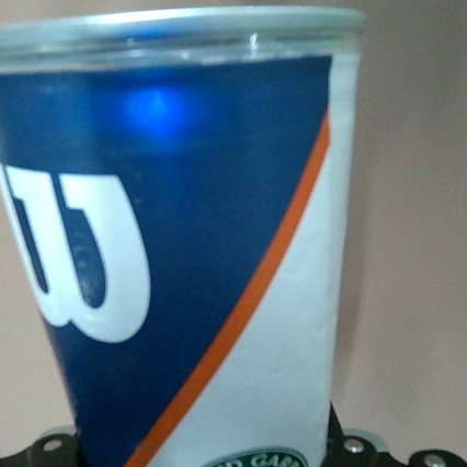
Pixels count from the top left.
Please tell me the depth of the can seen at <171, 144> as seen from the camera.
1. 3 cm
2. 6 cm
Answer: 2.
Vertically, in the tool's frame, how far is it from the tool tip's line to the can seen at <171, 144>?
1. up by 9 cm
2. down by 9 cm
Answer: 1.
